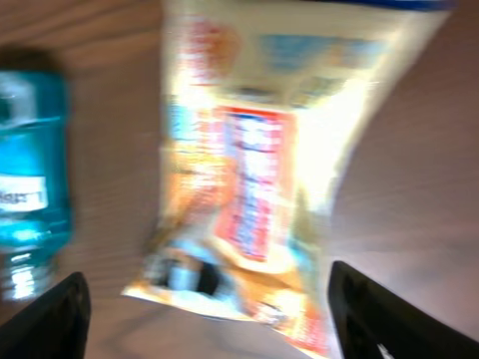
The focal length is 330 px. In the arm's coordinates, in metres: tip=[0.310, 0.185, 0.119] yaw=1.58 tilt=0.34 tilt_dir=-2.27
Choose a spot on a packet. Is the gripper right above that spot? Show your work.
Packet: at (281, 98)
Spot straight below the gripper: (252, 191)
Offset right in the picture ≈ 0.017 m
Offset up in the picture ≈ 0.061 m
Picture right, in the arm's axes = (cos(yaw), sin(yaw)) = (cos(1.58), sin(1.58)) = (-0.009, 1.000)
Picture up, in the arm's axes = (-sin(yaw), cos(yaw)) = (-1.000, -0.009)
Move = offset right × picture right + offset up × picture up = 0.017 × (-0.009, 1.000) + 0.061 × (-1.000, -0.009) = (-0.061, 0.016) m
Goal = tip + move = (0.310, 0.185) + (-0.061, 0.016) = (0.249, 0.201) m
Length of the move = √((-0.061)² + 0.016²) = 0.063 m
Lined up (within 0.02 m)? 0.063 ≥ 0.02, so no
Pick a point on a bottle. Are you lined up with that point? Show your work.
Bottle: at (14, 101)
Spot straight below the gripper: (252, 191)
Offset right in the picture ≈ -0.151 m
Offset up in the picture ≈ 0.058 m
Picture right, in the arm's axes = (cos(yaw), sin(yaw)) = (cos(1.58), sin(1.58)) = (-0.009, 1.000)
Picture up, in the arm's axes = (-sin(yaw), cos(yaw)) = (-1.000, -0.009)
Move = offset right × picture right + offset up × picture up = -0.151 × (-0.009, 1.000) + 0.058 × (-1.000, -0.009) = (-0.057, -0.152) m
Goal = tip + move = (0.310, 0.185) + (-0.057, -0.152) = (0.253, 0.033) m
Length of the move = √((-0.057)² + (-0.152)²) = 0.162 m
Lined up (within 0.02 m)? 0.162 ≥ 0.02, so no
